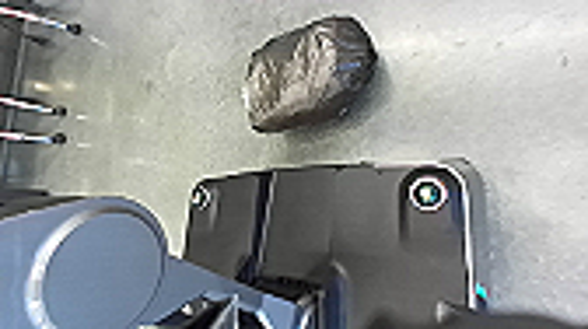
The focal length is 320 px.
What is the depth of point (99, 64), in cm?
172.8
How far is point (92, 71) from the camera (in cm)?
176.6
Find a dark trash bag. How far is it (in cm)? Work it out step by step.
Location: (313, 64)
Edges: (246, 95), (376, 52)
Span in the image = sqrt((376 - 246)**2 + (95 - 52)**2) = 137 px
Physical span ~ 34.8 cm
Distance from the camera = focal length * physical span / span in the image = 320 * 34.8 / 137 = 81.3 cm
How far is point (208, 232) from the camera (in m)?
0.771
